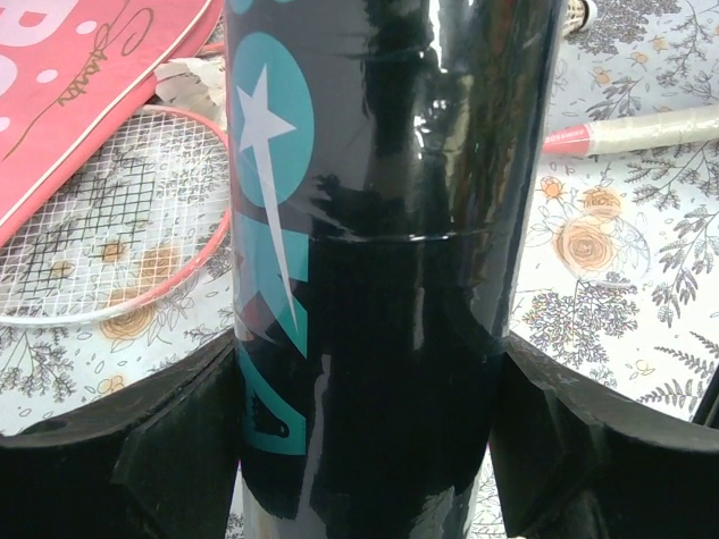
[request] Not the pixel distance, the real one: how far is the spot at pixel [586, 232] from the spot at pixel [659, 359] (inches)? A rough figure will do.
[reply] Close to 4 inches.
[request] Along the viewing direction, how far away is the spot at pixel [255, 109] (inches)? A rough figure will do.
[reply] Close to 3 inches.
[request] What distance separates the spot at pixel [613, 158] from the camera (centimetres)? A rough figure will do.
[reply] It's roughly 38 centimetres from the lens.
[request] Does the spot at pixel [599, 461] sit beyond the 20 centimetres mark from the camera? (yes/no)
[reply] No
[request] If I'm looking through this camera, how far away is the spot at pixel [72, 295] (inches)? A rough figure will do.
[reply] Close to 14 inches.
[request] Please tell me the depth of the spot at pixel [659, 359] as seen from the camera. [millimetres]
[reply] Maybe 301 millimetres.
